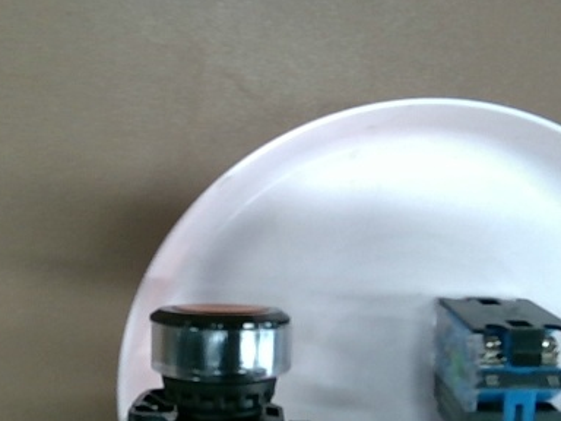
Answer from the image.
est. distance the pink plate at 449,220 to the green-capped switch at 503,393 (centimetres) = 5
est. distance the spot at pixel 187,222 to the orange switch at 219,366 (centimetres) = 5
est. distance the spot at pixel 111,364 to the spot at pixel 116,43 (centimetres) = 11
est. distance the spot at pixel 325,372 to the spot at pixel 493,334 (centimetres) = 6
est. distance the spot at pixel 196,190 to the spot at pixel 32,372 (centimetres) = 8
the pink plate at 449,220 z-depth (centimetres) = 18
